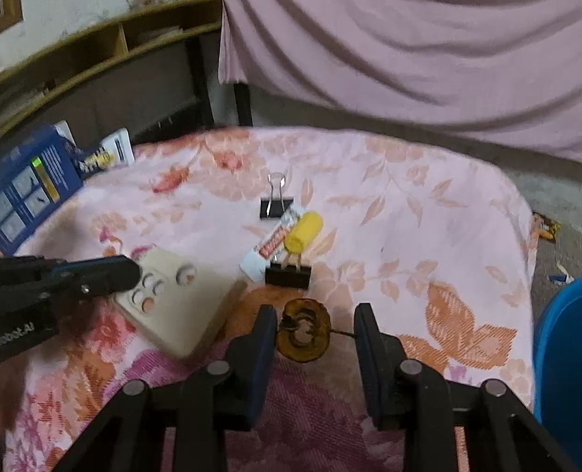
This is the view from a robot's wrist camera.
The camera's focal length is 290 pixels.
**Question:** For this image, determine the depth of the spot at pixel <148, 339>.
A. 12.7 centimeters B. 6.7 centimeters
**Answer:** A.

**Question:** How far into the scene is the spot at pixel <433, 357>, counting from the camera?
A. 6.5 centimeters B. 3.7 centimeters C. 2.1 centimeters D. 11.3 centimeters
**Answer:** D.

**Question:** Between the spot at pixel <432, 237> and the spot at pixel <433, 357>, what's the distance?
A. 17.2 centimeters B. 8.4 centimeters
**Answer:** B.

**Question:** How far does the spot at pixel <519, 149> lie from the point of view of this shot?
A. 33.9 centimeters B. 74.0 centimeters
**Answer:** B.

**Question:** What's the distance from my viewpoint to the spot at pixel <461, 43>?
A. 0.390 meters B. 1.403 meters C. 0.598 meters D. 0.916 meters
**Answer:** C.

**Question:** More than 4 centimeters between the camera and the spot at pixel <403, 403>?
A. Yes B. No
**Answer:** A.

